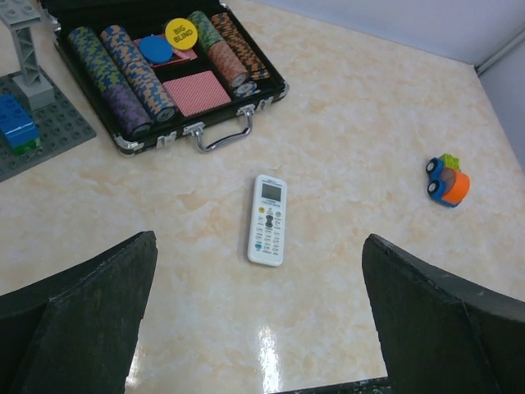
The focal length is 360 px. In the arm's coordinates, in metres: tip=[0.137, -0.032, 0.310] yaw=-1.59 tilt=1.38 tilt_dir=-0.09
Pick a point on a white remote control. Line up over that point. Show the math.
White remote control: pixel (268, 215)
Spot straight below the gripper: (161, 333)
Offset right in the picture ≈ 0.122 m
Offset up in the picture ≈ 0.157 m
Picture right, in the arm's axes = (cos(yaw), sin(yaw)) = (cos(-1.59), sin(-1.59)) = (-0.019, -1.000)
Picture up, in the arm's axes = (-sin(yaw), cos(yaw)) = (1.000, -0.019)
Move = offset right × picture right + offset up × picture up = 0.122 × (-0.019, -1.000) + 0.157 × (1.000, -0.019) = (0.155, -0.125) m
Goal = tip + move = (0.137, -0.032) + (0.155, -0.125) = (0.292, -0.157) m
Length of the move = √(0.155² + (-0.125)²) = 0.199 m
Already lined up (within 0.02 m)? 0.199 ≥ 0.02, so no
